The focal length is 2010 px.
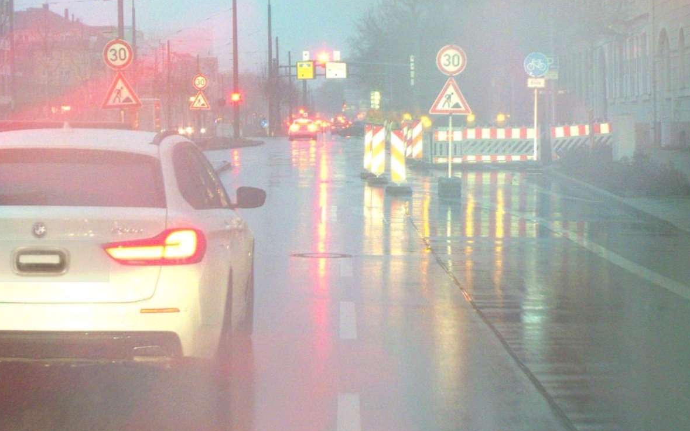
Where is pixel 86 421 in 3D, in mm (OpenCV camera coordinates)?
(-1223, 972, 9531)

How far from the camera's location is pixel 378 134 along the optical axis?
47.3 meters

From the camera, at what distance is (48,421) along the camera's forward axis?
9582mm

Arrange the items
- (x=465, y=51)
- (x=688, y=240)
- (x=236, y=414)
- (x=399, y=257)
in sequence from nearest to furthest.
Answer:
(x=236, y=414), (x=465, y=51), (x=399, y=257), (x=688, y=240)

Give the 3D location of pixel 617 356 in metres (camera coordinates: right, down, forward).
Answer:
(6.58, 3.38, 48.78)

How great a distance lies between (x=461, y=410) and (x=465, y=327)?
163 centimetres

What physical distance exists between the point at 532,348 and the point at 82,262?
40.0 meters

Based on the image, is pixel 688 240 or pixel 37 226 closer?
pixel 37 226

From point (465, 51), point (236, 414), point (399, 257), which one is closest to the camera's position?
point (236, 414)

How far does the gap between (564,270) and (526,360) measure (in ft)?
32.1

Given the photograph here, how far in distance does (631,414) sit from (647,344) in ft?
31.6

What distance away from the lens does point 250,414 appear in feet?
31.5

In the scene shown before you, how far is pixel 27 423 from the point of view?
9.56 metres

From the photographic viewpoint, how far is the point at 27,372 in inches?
374

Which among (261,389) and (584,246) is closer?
(261,389)

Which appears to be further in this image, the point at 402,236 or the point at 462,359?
the point at 402,236

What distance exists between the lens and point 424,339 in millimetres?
39827

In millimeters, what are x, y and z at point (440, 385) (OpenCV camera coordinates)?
(1886, 3335, 39771)

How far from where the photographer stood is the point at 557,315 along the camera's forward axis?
4911cm

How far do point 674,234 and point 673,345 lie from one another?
2.64 meters

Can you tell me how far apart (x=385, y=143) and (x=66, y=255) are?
3787 centimetres

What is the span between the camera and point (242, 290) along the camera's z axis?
1076cm

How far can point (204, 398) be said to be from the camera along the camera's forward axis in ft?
31.6
